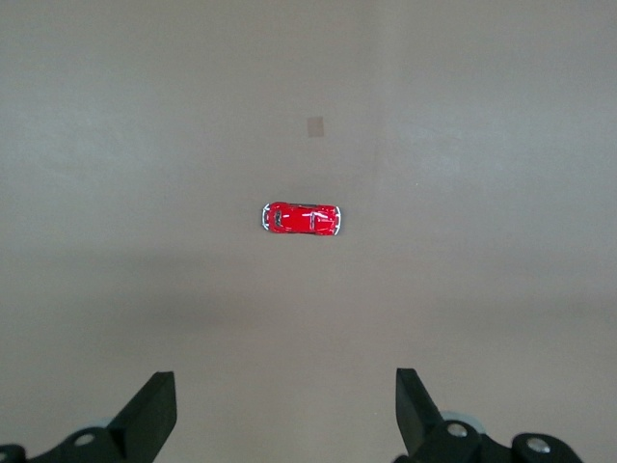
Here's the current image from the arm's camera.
Quick one: depth of the toy at (x=301, y=219)? Answer: 55.6 centimetres
Judging from the image, how far is the toy at (x=301, y=219) from pixel (x=98, y=244)? Answer: 31.9 centimetres
Depth to pixel (x=299, y=125), please. Answer: 56.5 centimetres
What's the distance to pixel (x=98, y=244) from the camera position? Answer: 57.8 centimetres
is pixel (x=442, y=30) further away than 30 centimetres from cam Answer: yes
Could you work out the distance between pixel (x=444, y=253) and pixel (x=379, y=225)? Answer: 11.4 centimetres
Say how far pixel (x=442, y=30) is from pixel (x=299, y=125). Answer: 25.7 centimetres
